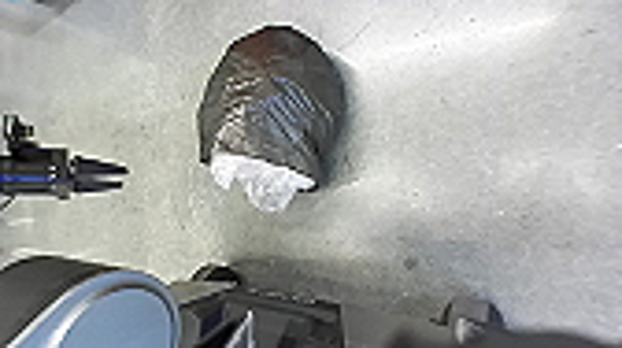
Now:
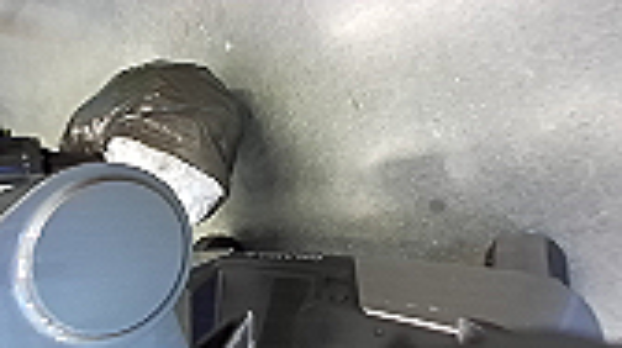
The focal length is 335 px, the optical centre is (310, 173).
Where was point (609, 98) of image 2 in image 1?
[543, 199]
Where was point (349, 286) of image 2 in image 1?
[336, 330]
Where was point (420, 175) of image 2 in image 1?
[399, 237]
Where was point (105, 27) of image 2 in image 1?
[128, 58]
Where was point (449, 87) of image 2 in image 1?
[428, 169]
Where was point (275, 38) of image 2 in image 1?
hidden
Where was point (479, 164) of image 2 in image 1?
[446, 235]
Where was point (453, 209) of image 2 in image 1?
[423, 268]
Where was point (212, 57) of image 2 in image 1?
hidden
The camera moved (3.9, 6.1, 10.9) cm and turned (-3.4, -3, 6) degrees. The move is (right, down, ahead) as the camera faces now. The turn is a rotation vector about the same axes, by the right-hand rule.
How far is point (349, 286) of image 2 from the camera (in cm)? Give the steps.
Match in image 1: (336, 330)
Lens distortion: small
Corrected for the turn = (336, 330) rotated by (3.4, 3, -6) degrees = (368, 303)
Shift in x = 368 - 349 = 19 px
Pixels from centre = 368 - 310 = 58 px
Depth = (focal length · move right - pixels from centre · move ahead) / shift = (335 · 3.9 - 58 · 10.9) / 19 = (1306.5 - 632.2) / 19 = 674.3 / 19 = 35.5 cm
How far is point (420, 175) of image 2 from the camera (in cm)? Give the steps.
Match in image 1: (399, 237)
Lens distortion: small
Corrected for the turn = (399, 237) rotated by (3.4, 3, -6) degrees = (422, 207)
Shift in y = 207 - 175 = 32 px
Pixels from centre = 207 - 173 = 34 px
Depth = (focal length · move down - pixels from centre · move ahead) / shift = (335 · 6.1 - 34 · 10.9) / 32 = (2043.5 - 370.6) / 32 = 1672.9 / 32 = 52.3 cm
